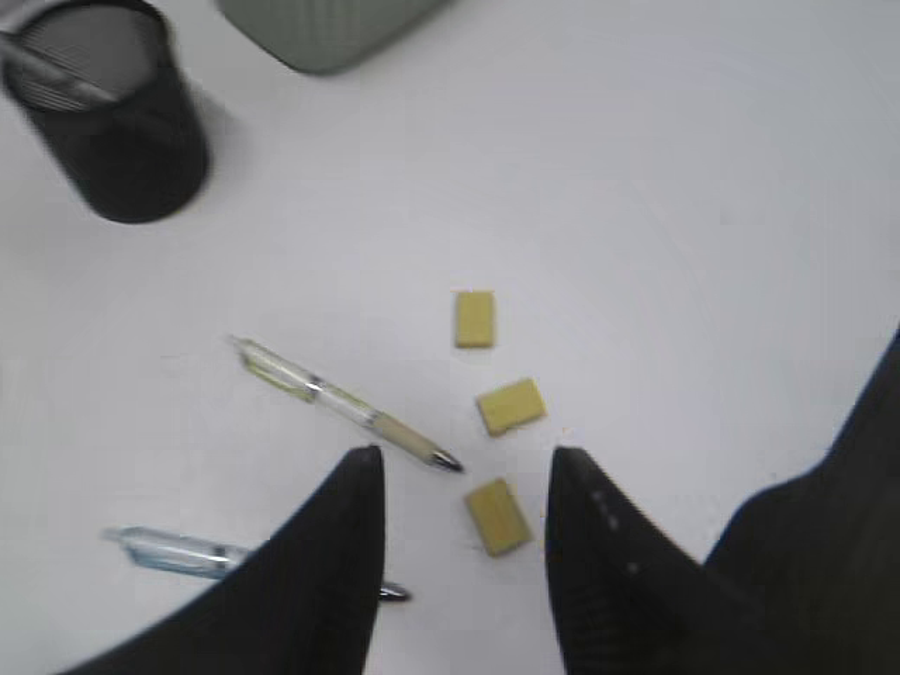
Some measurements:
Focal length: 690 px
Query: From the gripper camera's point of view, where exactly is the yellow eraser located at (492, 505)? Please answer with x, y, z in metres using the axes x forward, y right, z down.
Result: (0.353, 0.022, 0.099)
